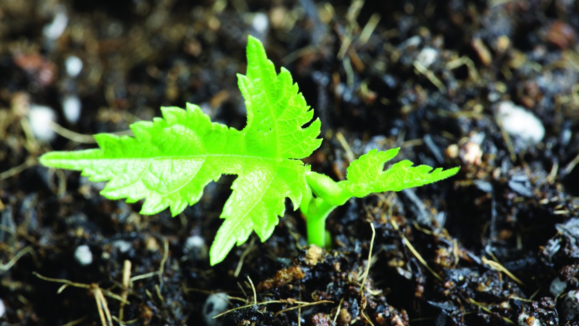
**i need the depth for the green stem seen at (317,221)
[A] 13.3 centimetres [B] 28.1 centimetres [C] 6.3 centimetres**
C

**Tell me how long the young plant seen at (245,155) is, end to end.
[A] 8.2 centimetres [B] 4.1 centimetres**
B

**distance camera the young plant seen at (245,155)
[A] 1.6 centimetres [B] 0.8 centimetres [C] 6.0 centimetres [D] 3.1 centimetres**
C

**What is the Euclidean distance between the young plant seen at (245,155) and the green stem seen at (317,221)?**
1.1 centimetres

